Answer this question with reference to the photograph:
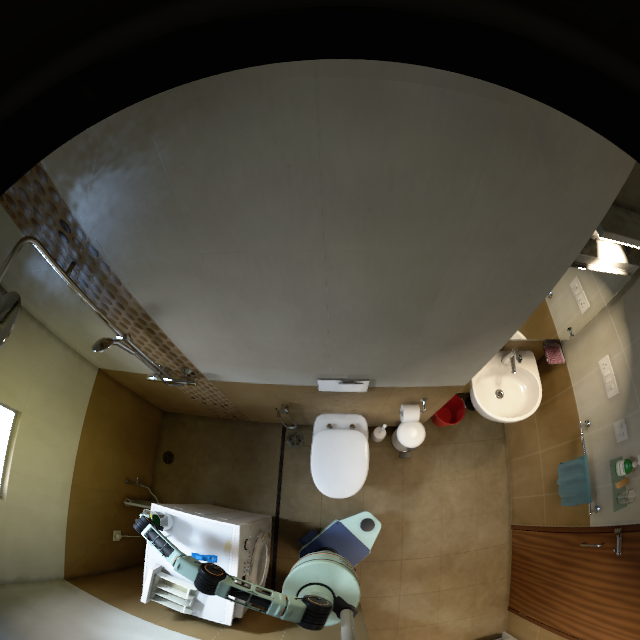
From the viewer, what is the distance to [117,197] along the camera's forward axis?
1.912 ft

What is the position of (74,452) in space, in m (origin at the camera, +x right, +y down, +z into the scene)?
(-1.469, 0.793, 1.323)

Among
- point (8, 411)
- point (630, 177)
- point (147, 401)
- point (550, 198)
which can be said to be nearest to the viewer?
point (550, 198)

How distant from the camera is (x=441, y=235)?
66.5 cm

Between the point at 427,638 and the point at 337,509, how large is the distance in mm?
1387

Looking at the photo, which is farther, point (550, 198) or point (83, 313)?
point (83, 313)

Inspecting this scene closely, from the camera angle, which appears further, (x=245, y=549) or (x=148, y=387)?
(x=148, y=387)

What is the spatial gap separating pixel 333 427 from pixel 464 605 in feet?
6.139

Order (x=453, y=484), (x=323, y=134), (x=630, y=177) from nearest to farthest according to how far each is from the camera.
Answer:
(x=323, y=134)
(x=630, y=177)
(x=453, y=484)

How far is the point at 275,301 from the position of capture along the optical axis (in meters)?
0.930

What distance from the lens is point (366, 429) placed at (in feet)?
6.371

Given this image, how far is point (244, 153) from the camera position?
51.3cm

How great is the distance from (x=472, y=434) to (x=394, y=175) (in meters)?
2.371

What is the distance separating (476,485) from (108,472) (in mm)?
2746

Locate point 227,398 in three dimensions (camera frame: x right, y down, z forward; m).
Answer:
(-0.590, 0.500, 1.873)

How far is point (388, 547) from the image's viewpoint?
182.1 centimetres

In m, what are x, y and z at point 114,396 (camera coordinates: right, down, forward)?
(-1.436, 0.534, 1.790)

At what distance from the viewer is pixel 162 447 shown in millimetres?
2280

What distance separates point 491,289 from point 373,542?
70.76 inches

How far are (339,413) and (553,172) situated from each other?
1846 mm

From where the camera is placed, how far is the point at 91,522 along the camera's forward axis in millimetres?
1309

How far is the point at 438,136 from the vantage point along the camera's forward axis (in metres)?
0.458

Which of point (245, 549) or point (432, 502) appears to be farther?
point (432, 502)
